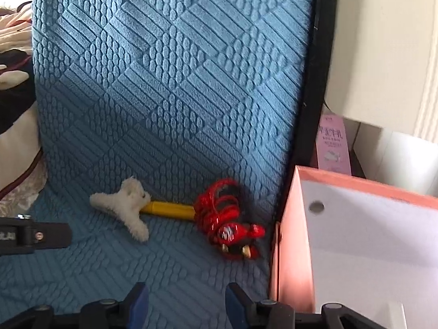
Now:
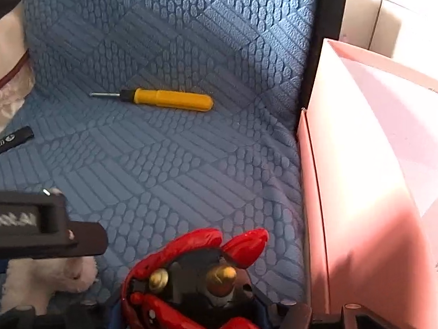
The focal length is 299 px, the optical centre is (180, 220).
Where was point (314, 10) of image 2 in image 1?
[290, 138]
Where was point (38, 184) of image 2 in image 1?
[53, 282]
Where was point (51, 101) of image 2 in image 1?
[61, 199]
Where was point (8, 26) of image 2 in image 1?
[24, 126]
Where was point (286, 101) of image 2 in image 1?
[263, 215]
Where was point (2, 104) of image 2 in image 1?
[19, 198]
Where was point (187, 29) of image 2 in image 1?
[180, 150]
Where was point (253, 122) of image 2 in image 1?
hidden
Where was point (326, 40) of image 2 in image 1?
[297, 167]
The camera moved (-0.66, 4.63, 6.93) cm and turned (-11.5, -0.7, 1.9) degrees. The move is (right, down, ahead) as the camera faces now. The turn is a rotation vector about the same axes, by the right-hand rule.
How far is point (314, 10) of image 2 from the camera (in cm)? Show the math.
In image 1: (290, 138)
Lens distortion: too large to triangulate
Depth by eye ≈ 21.3 cm
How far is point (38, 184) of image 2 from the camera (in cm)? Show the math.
In image 1: (53, 282)
Lens distortion: too large to triangulate
Depth by eye ≈ 26.2 cm
